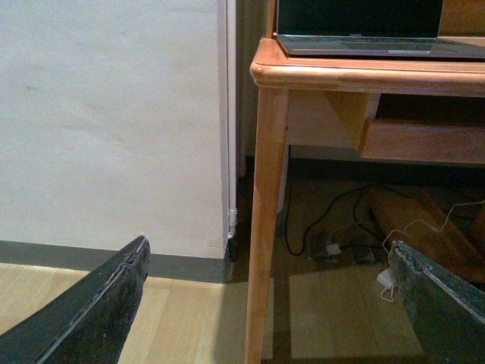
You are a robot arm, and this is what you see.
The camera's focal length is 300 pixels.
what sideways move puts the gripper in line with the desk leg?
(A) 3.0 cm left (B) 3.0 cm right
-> (B)
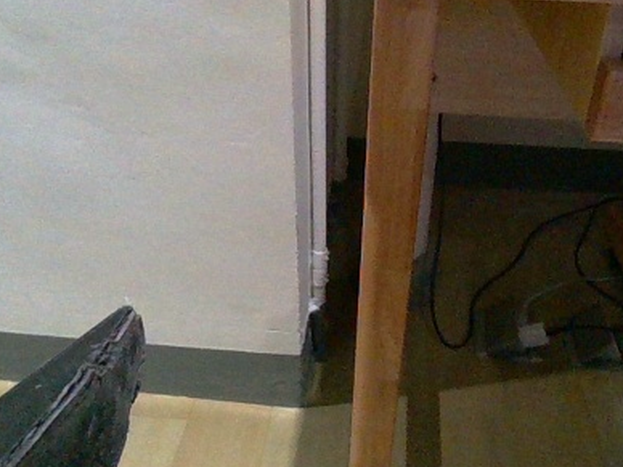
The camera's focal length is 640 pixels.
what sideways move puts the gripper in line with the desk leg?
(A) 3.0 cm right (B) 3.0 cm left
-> (A)
